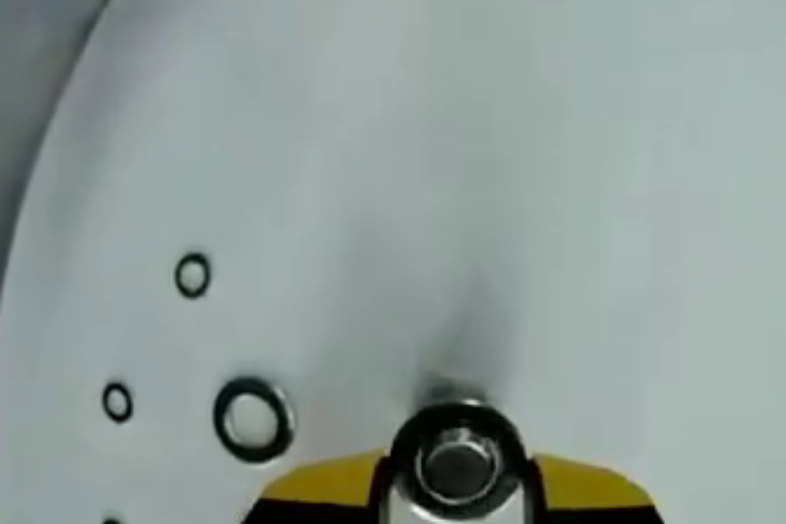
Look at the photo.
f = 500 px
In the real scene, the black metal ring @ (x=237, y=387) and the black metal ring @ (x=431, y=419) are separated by ninety-four millimetres, point to point.
